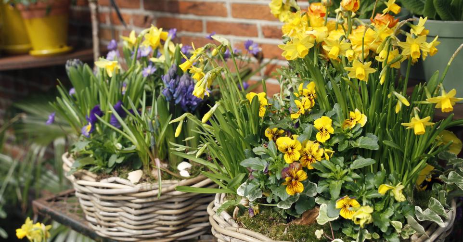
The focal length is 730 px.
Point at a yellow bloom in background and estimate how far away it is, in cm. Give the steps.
Position in the image: (296, 48)
Endpoints: (281, 53), (311, 42)
Apparent size = sqrt((311 - 281)^2 + (53 - 42)^2) = 32 px
Actual size ≈ 6.0 cm
Depth = focal length * actual size / apparent size = 730 * 6.0 / 32 = 136.9 cm
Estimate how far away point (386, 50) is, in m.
1.343
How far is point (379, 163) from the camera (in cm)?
143.0
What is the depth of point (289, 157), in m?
1.372
